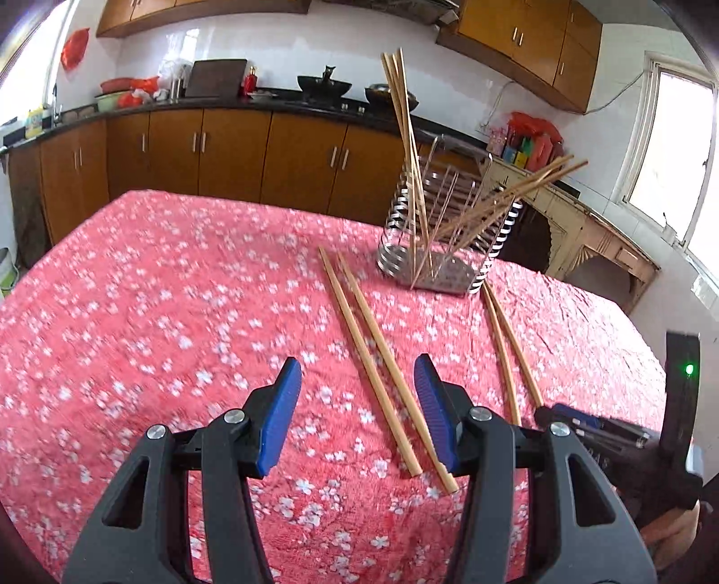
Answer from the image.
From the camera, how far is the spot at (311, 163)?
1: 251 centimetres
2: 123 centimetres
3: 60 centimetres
2

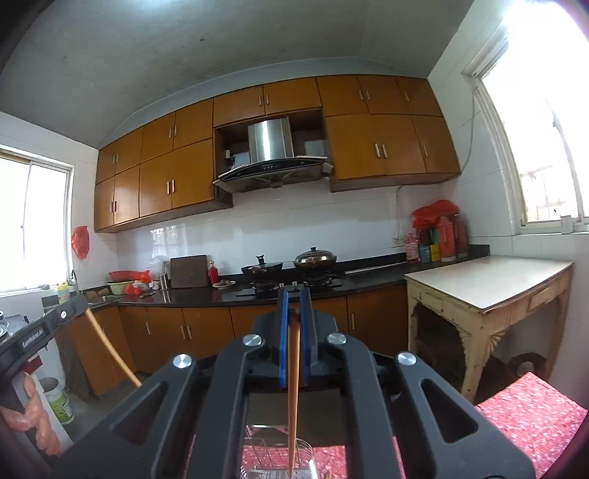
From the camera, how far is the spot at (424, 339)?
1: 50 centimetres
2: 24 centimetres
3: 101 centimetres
3

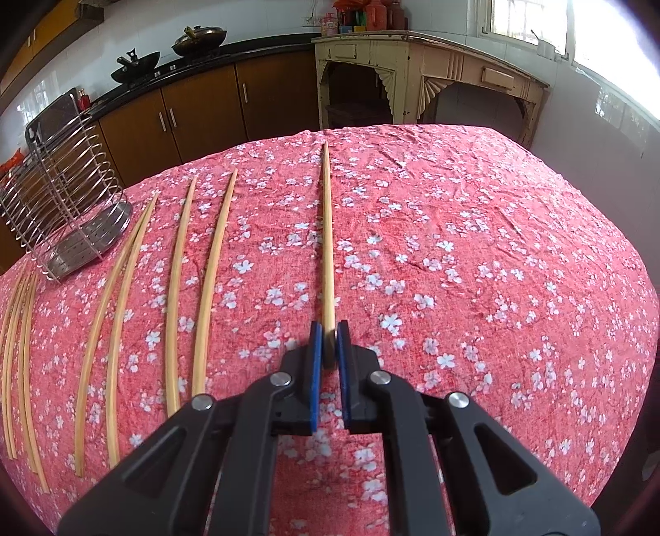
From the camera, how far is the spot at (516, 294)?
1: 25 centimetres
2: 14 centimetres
2

